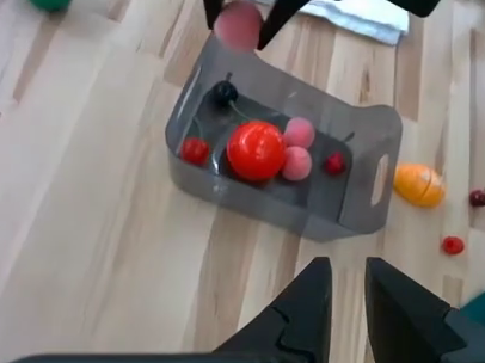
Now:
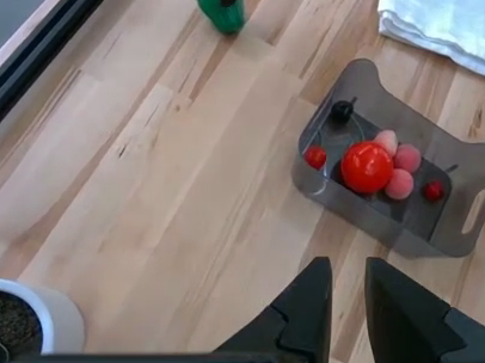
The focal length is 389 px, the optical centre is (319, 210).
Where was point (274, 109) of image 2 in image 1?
[133, 99]
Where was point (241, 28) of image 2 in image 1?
[70, 2]
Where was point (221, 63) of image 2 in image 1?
[50, 49]
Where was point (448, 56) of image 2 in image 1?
[325, 17]
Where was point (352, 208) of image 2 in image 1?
[249, 201]
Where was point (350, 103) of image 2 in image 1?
[228, 82]
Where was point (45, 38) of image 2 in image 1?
out of view
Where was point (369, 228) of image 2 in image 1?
[273, 219]
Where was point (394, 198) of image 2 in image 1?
[294, 180]
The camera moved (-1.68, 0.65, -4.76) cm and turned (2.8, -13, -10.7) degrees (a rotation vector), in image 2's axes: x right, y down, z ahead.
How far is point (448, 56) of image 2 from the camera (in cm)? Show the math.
In image 1: (325, 17)
Lens distortion: small
With the camera's turn undone = (325, 17) rotated by (-2.8, 13, 10.7) degrees = (449, 46)
Parallax in y = 46 − 56 = -10 px
Pixels from centre = 46 − 210 = -164 px
Depth = (focal length × move down − pixels from centre × move ahead) ÷ parallax = (389 × 0.65 − (-164) × (-4.76)) ÷ (-10) = (252.85 − 780.64) ÷ (-10) = -527.79 ÷ (-10) = 52.8 cm
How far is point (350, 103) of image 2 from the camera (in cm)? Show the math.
In image 1: (228, 82)
Lens distortion: small
With the camera's turn undone = (228, 82) rotated by (-2.8, 13, 10.7) degrees = (341, 99)
Parallax in x = 341 − 350 = -9 px, too small to triangulate
Depth by eye ≈ 44.7 cm
